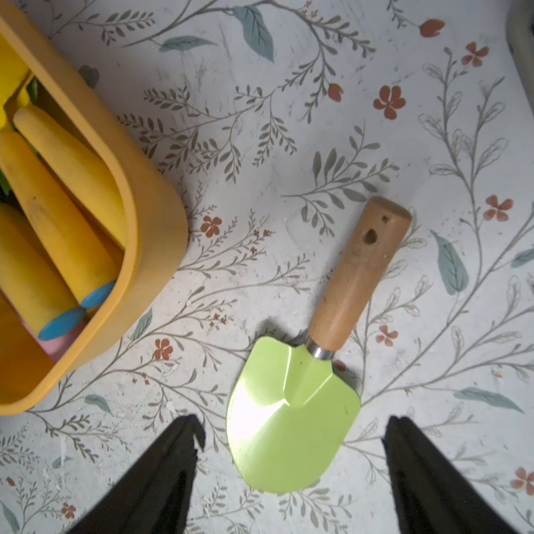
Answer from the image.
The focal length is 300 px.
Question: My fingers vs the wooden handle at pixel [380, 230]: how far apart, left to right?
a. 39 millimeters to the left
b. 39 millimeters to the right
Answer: b. 39 millimeters to the right

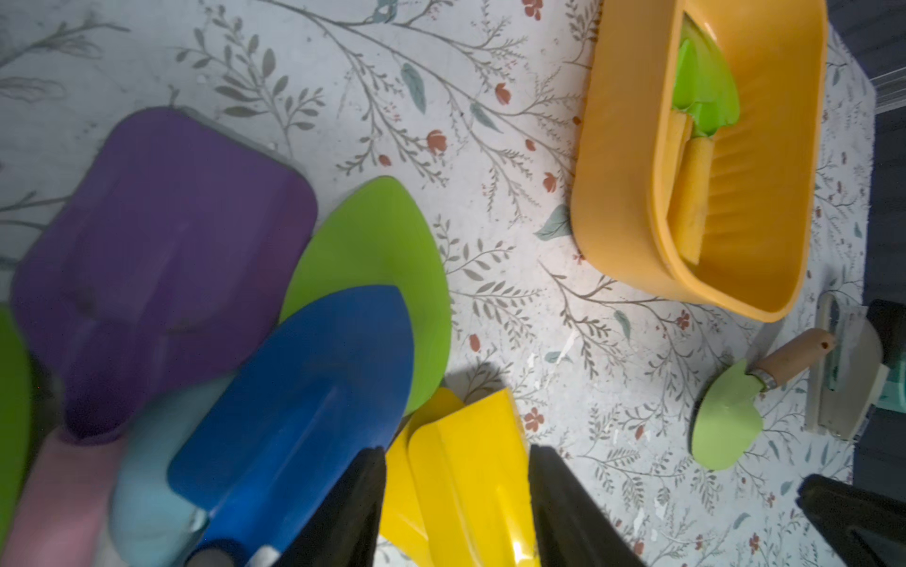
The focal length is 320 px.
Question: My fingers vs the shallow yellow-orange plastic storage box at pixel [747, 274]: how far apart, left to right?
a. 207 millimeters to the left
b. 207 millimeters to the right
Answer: b. 207 millimeters to the right

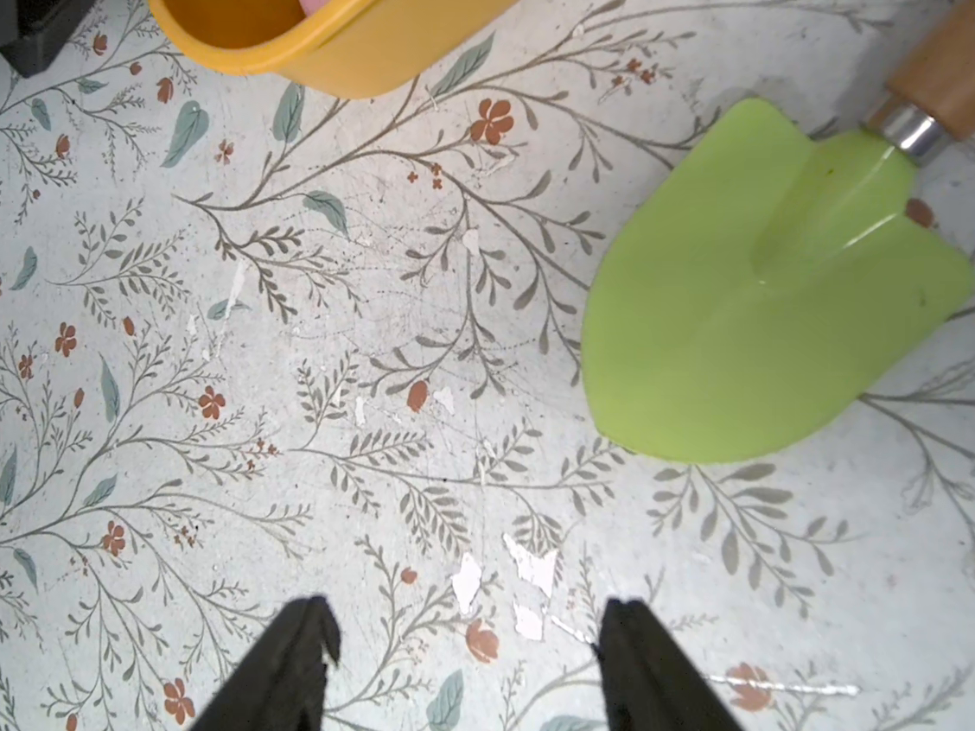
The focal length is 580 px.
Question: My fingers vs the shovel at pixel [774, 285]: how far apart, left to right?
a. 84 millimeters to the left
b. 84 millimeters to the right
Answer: b. 84 millimeters to the right

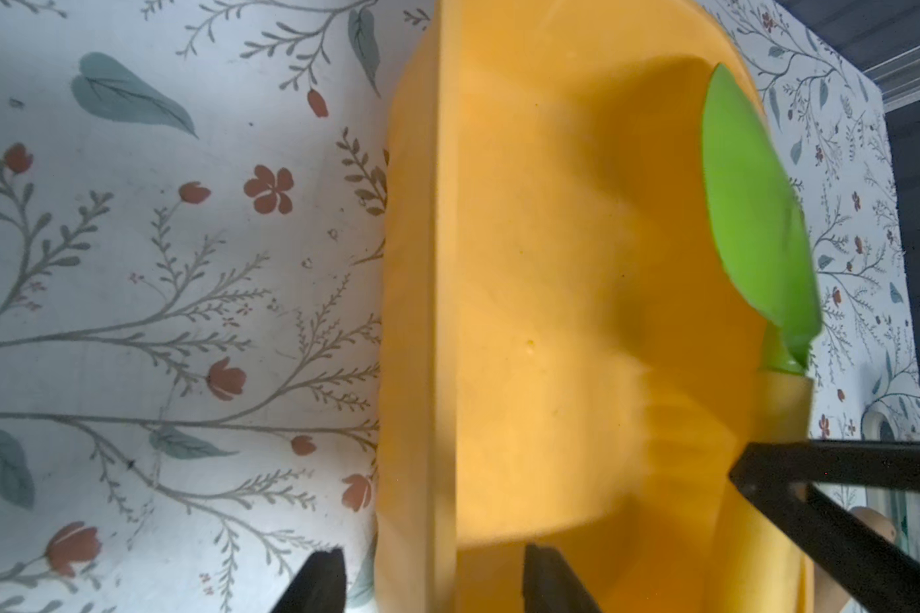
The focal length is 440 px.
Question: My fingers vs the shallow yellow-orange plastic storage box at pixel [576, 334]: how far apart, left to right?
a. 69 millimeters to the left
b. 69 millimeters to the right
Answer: b. 69 millimeters to the right

